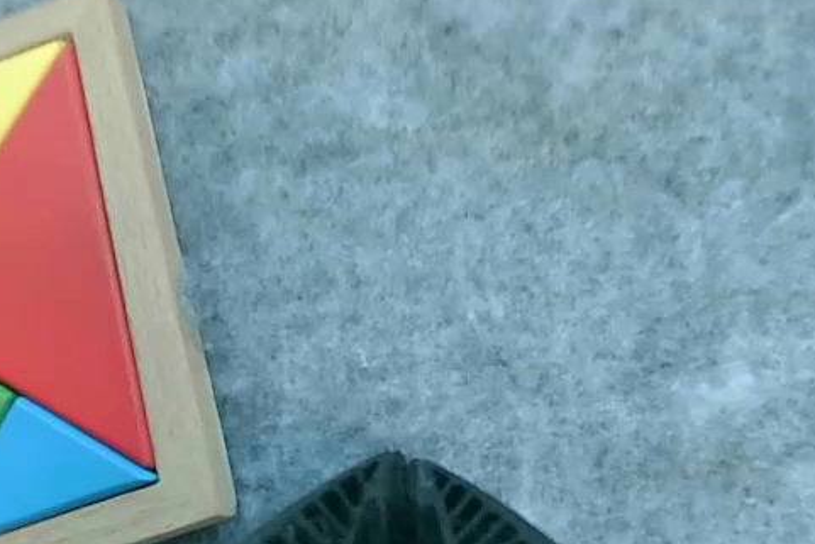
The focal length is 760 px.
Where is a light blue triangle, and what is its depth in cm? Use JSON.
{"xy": [39, 470], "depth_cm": 14.6}
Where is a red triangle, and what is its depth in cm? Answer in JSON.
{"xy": [17, 288], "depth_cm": 15.5}
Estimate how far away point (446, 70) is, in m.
0.162
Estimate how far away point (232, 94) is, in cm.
16.9
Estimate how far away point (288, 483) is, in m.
0.148
